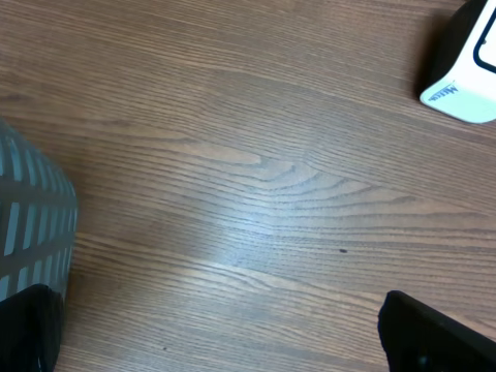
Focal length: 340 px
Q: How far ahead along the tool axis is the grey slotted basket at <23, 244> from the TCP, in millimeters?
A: 86
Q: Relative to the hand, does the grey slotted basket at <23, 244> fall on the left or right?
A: left
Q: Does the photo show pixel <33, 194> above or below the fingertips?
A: above
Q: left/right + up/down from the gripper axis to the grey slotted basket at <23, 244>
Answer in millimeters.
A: left by 111 and down by 41
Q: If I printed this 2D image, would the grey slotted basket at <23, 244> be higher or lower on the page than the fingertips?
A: higher
